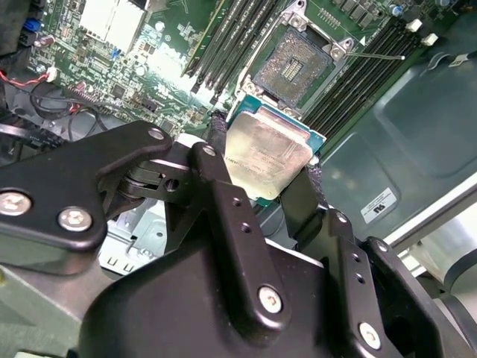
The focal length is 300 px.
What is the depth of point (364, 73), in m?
0.28
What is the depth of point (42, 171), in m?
0.07
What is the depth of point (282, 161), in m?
0.15
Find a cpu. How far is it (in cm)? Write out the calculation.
Location: (270, 145)
Edges: (227, 129), (297, 174)
Apparent span = √((297 - 227)² + (174 - 129)²) = 83 px
Real span ≈ 4.2 cm
Depth = focal length × real span / apparent span = 300 × 4.2 / 83 = 15.2 cm
